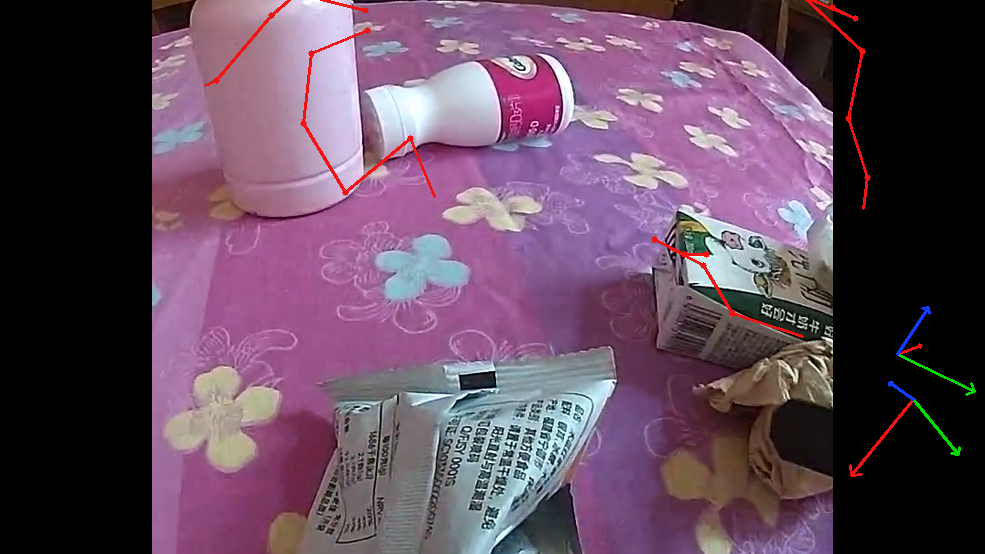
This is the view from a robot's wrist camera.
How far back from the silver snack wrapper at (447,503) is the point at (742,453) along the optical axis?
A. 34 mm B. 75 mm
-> B
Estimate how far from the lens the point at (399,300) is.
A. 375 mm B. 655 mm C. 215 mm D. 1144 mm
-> C
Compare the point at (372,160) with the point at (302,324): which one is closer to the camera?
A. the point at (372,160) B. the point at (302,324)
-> B
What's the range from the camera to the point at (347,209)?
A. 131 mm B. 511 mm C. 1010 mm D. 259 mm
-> D
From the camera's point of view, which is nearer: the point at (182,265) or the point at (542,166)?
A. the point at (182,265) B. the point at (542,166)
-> A
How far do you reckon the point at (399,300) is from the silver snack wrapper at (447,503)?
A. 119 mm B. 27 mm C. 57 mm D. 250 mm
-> A
